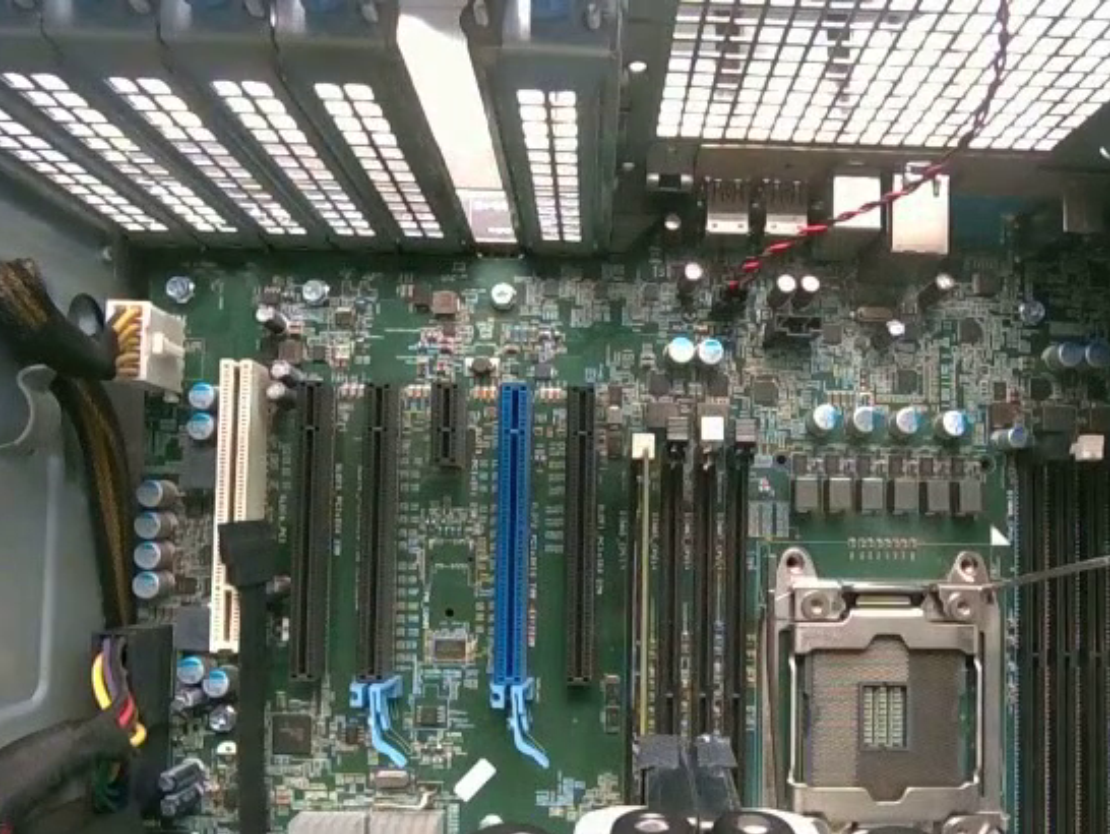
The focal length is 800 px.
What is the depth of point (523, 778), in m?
0.247
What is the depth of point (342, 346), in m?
0.251
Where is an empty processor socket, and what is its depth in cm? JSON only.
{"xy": [889, 702], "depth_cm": 25.1}
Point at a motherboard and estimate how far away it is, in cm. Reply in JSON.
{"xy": [492, 306], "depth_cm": 25.3}
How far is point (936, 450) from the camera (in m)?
0.257
